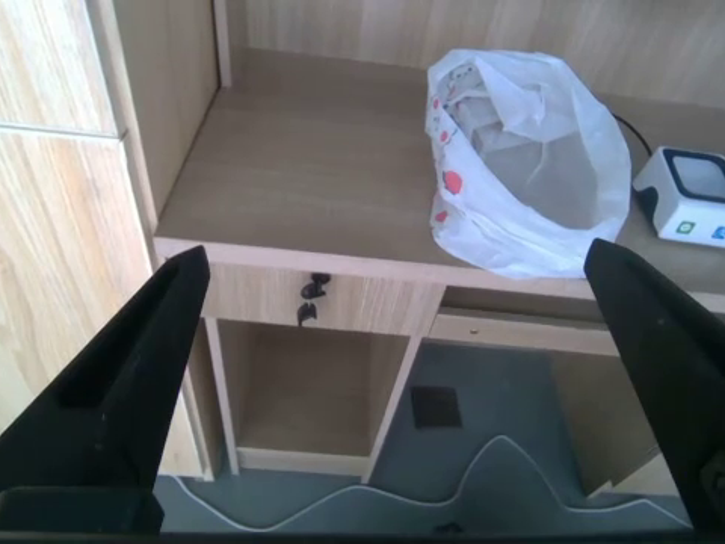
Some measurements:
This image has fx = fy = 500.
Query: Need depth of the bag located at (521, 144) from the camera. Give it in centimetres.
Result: Approximately 66 centimetres
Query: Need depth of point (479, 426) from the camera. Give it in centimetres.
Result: Approximately 108 centimetres
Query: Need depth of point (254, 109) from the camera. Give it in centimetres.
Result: Approximately 65 centimetres
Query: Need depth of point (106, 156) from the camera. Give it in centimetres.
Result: Approximately 42 centimetres
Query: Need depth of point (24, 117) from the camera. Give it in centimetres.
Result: Approximately 39 centimetres
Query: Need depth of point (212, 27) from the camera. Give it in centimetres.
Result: Approximately 61 centimetres
